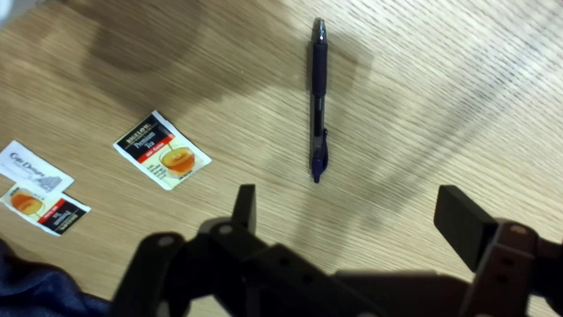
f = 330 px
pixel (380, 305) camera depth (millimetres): 81
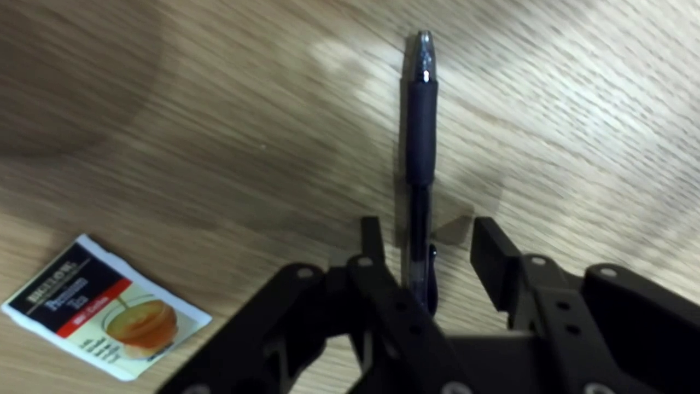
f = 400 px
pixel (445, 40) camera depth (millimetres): 138
